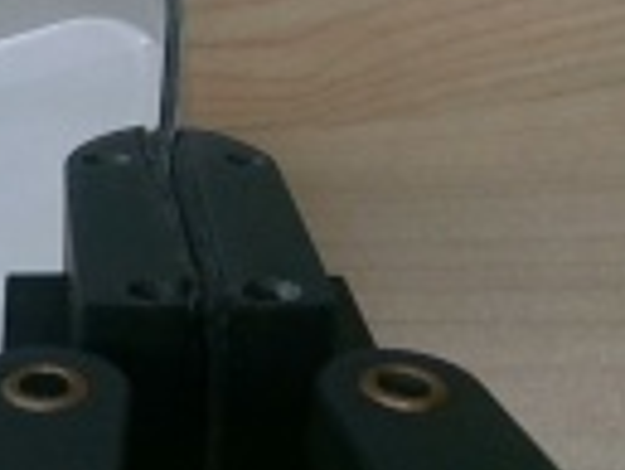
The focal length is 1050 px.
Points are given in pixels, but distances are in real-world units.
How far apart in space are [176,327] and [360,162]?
3.61 inches

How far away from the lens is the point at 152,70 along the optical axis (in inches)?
6.85

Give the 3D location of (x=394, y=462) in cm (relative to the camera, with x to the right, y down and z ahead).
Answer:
(0.5, 1.4, 6.9)

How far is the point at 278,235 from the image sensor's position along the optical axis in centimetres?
8.9

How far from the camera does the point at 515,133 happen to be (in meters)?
0.164

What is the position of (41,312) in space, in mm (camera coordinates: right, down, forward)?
(-22, 6, 84)

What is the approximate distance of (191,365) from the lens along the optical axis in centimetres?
8.0

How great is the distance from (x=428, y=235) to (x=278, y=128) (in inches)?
1.23

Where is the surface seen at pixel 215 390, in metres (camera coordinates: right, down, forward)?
(-0.007, 0.011, 0.079)

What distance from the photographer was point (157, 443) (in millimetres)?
82

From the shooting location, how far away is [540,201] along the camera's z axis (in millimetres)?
158

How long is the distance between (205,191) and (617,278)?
0.075m

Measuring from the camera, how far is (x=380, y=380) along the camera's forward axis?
0.078 meters

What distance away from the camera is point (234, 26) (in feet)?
0.613

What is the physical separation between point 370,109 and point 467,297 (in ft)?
0.118

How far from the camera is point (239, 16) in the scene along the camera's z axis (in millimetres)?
187
